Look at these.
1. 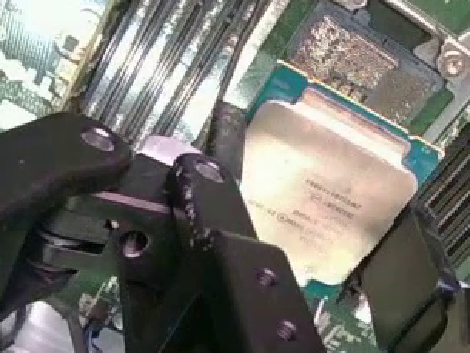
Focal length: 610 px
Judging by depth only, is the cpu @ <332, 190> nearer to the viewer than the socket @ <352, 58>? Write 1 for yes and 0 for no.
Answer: 1
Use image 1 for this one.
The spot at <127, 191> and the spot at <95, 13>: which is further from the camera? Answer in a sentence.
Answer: Of the spot at <127, 191> and the spot at <95, 13>, the more remote from the camera is the spot at <95, 13>.
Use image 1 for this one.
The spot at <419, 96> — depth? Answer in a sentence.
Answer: Looking through the camera, the spot at <419, 96> is about 21.0 centimeters away.
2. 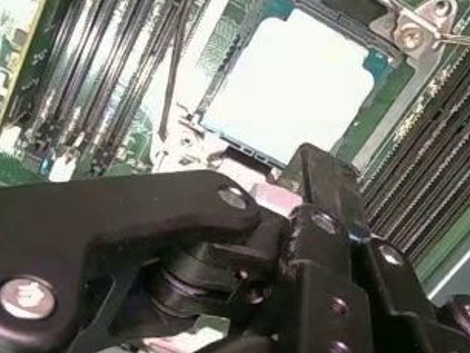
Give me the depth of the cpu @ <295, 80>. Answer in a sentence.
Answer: From the lens, the cpu @ <295, 80> is about 20.5 centimeters away.
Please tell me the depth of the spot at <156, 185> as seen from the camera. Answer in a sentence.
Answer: In this image, the depth of the spot at <156, 185> is roughly 10.6 centimeters.
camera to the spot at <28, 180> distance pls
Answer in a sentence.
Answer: The spot at <28, 180> appears at a camera distance of 24.2 centimeters.
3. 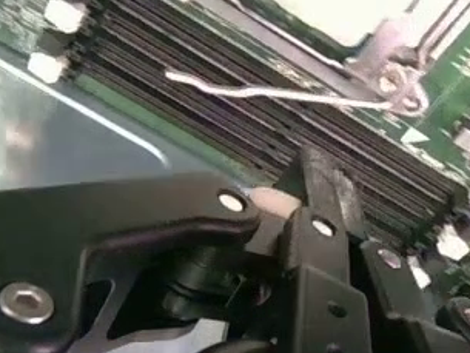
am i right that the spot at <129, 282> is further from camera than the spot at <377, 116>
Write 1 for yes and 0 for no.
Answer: 0
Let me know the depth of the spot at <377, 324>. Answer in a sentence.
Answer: The depth of the spot at <377, 324> is 10.4 centimeters.
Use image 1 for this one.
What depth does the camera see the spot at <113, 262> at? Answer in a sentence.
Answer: The spot at <113, 262> appears at a camera distance of 10.5 centimeters.
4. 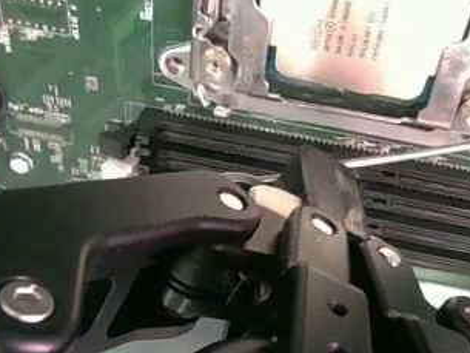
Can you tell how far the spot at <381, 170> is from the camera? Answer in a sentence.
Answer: From where the picture was taken, the spot at <381, 170> is about 17.9 centimeters away.
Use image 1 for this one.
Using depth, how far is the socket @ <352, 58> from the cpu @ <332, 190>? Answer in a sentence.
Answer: The segment joining the socket @ <352, 58> and the cpu @ <332, 190> has a length of 7.9 centimeters.
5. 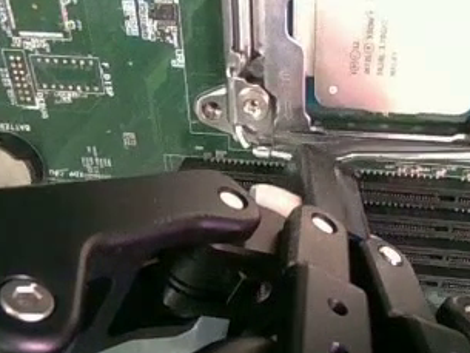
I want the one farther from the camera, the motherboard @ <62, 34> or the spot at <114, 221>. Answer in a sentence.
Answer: When the motherboard @ <62, 34> and the spot at <114, 221> are compared by camera distance, the farther is the motherboard @ <62, 34>.
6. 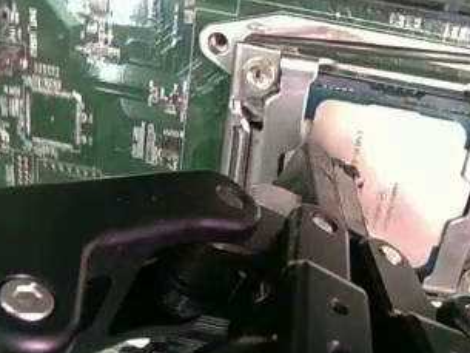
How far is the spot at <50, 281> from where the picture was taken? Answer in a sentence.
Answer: Looking through the camera, the spot at <50, 281> is about 7.5 centimeters away.
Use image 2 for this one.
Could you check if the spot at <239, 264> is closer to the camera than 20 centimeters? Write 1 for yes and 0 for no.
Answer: 1
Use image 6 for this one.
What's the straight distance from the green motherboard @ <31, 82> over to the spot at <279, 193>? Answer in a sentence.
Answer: The green motherboard @ <31, 82> and the spot at <279, 193> are 8.5 centimeters apart.
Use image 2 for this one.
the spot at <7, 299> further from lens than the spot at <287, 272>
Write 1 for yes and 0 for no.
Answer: 0
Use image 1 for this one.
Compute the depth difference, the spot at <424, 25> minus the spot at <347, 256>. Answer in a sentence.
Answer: Compared with the spot at <347, 256>, the spot at <424, 25> is farther from the lens by 4.5 centimeters.
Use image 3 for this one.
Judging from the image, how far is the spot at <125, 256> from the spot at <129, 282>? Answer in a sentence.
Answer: A string stretched from the spot at <125, 256> to the spot at <129, 282> would measure 0.7 centimeters.
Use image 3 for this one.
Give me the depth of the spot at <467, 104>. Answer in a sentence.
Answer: The distance from the camera to the spot at <467, 104> is 19.5 centimeters.
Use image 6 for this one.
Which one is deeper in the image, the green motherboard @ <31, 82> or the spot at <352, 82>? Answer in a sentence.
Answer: Comparing the spot at <352, 82> with the green motherboard @ <31, 82>, the object at greater depth is the green motherboard @ <31, 82>.
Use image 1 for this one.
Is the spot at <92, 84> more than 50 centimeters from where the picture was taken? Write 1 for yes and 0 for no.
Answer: 0
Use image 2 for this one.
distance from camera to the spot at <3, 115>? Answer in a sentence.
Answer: The spot at <3, 115> is at a depth of 19.2 centimeters.
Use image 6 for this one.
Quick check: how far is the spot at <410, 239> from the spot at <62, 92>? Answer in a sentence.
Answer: The spot at <410, 239> and the spot at <62, 92> sit about 10.6 centimeters from each other.
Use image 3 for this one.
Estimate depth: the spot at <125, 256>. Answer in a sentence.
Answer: The spot at <125, 256> lies at roughly 9.2 centimeters from the camera.
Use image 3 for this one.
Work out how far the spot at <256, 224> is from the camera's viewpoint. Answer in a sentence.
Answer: Along the camera's viewing axis, the spot at <256, 224> is 11.2 centimeters out.
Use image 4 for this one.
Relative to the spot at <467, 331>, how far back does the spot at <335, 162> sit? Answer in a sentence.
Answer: The front-to-back separation from the spot at <467, 331> back to the spot at <335, 162> is 4.4 centimeters.
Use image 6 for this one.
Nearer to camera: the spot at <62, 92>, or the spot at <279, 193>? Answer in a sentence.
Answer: In the comparison between the spot at <62, 92> and the spot at <279, 193>, the closer to the camera is the spot at <279, 193>.
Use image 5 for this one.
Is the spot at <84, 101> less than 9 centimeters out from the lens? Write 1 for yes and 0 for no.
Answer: 0
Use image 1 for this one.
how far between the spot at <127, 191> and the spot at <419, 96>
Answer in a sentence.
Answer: Measured point to point, the spot at <127, 191> and the spot at <419, 96> are 13.6 centimeters apart.
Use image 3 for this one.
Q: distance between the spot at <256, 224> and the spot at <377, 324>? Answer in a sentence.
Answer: The distance of the spot at <256, 224> from the spot at <377, 324> is about 2.8 centimeters.
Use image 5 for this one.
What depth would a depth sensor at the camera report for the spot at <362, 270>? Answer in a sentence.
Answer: Relative to the camera, the spot at <362, 270> sits at a depth of 11.9 centimeters.
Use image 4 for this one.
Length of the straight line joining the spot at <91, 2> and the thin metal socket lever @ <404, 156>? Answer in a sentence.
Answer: Measured in 3D, the distance from the spot at <91, 2> to the thin metal socket lever @ <404, 156> is 9.6 centimeters.
